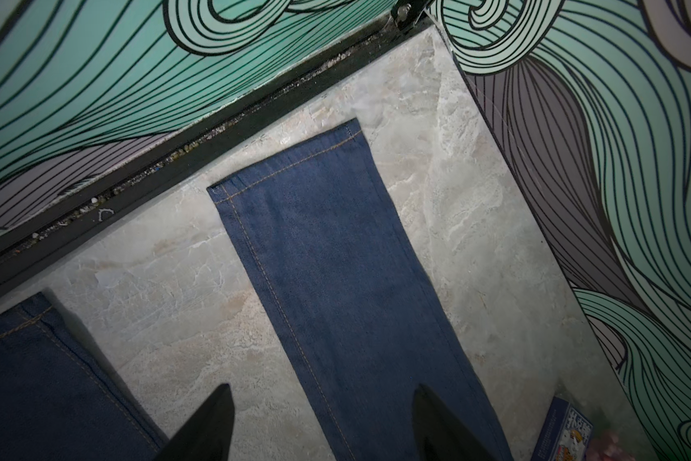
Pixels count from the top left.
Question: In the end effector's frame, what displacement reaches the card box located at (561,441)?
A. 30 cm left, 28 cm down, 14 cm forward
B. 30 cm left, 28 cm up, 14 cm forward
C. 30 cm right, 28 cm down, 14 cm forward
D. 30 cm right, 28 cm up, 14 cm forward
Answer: C

